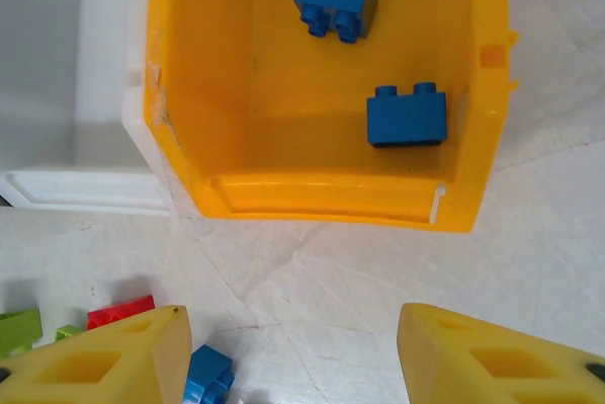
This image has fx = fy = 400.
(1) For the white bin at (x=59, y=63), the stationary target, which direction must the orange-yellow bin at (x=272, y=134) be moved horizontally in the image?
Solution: left
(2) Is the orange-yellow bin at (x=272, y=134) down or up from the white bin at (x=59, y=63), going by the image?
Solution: down
